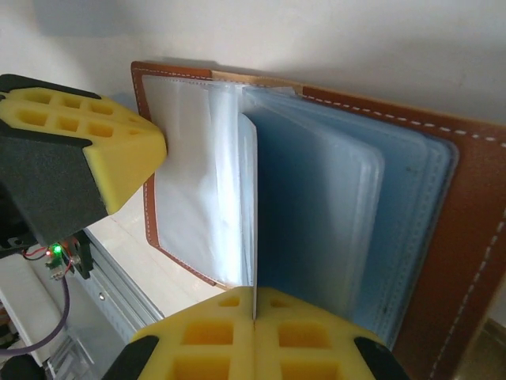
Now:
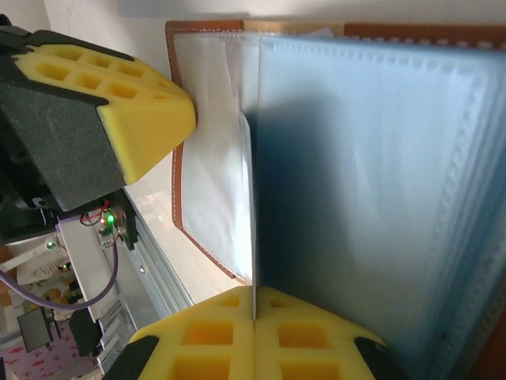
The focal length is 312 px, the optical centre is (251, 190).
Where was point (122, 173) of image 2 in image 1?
[104, 205]
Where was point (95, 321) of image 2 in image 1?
[41, 364]
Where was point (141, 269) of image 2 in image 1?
[101, 296]
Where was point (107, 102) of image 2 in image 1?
[91, 143]
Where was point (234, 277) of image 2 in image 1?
[215, 284]
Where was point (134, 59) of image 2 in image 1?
[100, 97]
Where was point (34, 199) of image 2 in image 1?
[10, 240]
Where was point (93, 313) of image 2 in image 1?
[39, 356]
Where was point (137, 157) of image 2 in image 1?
[119, 188]
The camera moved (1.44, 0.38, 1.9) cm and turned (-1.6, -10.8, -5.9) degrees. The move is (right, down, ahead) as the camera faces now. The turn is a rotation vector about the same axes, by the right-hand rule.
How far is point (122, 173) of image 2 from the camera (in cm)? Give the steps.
In image 1: (104, 205)
Lens distortion: small
Without the rotation = (104, 205) rotated by (1.6, 10.8, 5.9) degrees = (170, 184)
Parallax in x = 170 - 122 = 48 px
Pixels from centre = 170 - 251 = -81 px
Depth = (focal length * move right - pixels from centre * move ahead) / parallax = (312 * 1.44 - (-81) * 1.9) / 48 = (449.28 - (-153.9)) / 48 = 603.18 / 48 = 12.6 cm
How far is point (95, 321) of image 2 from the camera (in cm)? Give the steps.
In image 1: (41, 364)
Lens distortion: small
Without the rotation = (41, 364) rotated by (1.6, 10.8, 5.9) degrees = (106, 319)
Parallax in x = 106 - 95 = 11 px
Pixels from centre = 106 - 251 = -145 px
Depth = (focal length * move right - pixels from centre * move ahead) / parallax = (312 * 1.44 - (-145) * 1.9) / 11 = (449.28 - (-275.5)) / 11 = 724.78 / 11 = 65.9 cm
